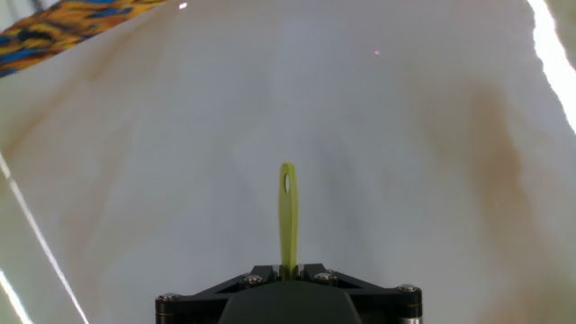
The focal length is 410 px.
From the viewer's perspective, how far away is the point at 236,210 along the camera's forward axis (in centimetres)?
31.8

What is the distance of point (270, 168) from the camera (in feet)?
1.050

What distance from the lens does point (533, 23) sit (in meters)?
0.332

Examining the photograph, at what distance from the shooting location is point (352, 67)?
325mm

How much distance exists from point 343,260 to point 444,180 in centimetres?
10.3

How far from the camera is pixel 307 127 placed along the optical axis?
12.69 inches

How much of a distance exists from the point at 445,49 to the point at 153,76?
0.767 ft

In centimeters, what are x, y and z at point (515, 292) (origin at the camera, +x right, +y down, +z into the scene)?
(17.8, 10.0, 32.5)

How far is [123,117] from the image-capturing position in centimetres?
31.7

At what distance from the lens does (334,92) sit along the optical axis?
32.4 centimetres

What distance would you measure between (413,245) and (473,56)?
160mm

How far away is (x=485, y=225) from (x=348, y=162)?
120 mm

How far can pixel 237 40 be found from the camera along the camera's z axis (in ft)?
1.059

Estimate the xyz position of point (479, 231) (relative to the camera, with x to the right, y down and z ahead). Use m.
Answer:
(0.150, 0.051, 0.325)

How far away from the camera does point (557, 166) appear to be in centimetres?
32.9

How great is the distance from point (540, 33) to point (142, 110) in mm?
326

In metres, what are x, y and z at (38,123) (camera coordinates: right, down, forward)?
(-0.195, -0.034, 0.314)

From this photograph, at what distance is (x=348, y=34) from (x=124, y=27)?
0.580ft
